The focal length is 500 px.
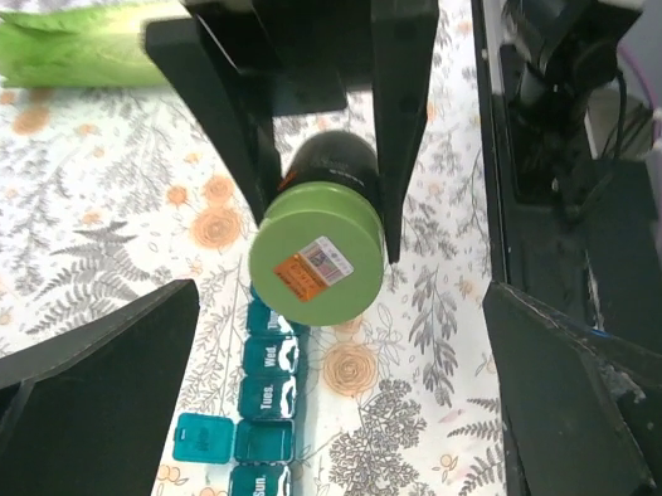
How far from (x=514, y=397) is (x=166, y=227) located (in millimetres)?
376

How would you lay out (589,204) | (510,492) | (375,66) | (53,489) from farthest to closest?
1. (589,204)
2. (510,492)
3. (375,66)
4. (53,489)

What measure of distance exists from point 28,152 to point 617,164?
56.7cm

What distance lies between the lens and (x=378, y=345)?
1.217 feet

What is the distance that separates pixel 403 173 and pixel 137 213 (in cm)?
32.2

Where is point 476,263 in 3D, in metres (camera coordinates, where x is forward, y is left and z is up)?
(0.394, -0.117, -0.013)

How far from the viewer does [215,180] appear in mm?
462

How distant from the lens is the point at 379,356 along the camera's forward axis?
14.43 inches

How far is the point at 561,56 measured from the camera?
0.347m

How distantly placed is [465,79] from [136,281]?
1.204ft

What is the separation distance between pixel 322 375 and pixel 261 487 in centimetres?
8.6

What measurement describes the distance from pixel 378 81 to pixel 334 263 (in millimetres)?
68

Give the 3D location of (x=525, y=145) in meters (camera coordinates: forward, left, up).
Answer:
(0.437, -0.176, 0.093)

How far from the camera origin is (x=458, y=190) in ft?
1.407

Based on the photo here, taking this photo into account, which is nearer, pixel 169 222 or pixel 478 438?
pixel 478 438

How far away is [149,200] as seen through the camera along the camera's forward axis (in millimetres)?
459

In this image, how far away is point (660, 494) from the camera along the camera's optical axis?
0.066 metres

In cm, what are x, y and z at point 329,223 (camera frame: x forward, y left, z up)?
(17.0, 0.1, 0.8)

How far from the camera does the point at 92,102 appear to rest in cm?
53.0

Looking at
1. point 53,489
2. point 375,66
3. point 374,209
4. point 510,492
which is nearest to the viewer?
point 53,489

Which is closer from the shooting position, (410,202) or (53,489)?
(53,489)

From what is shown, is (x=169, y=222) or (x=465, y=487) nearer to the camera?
(x=465, y=487)

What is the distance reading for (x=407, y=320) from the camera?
37.7 cm
